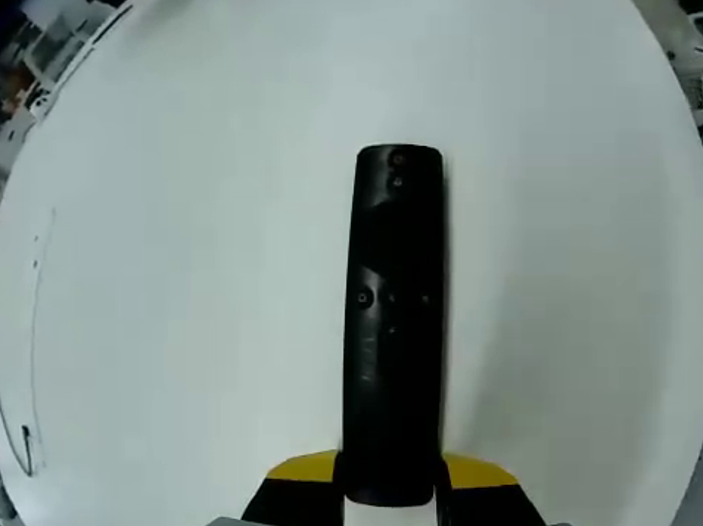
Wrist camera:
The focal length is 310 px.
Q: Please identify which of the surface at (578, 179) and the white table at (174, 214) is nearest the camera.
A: Of the surface at (578, 179) and the white table at (174, 214), nearest the camera position is the surface at (578, 179).
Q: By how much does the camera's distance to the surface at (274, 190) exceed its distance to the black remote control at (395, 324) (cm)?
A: With the black remote control at (395, 324) set to zero depth, the surface at (274, 190) sits at 4.3 cm.
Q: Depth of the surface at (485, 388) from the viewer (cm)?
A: From where the picture was taken, the surface at (485, 388) is about 11.2 cm away.
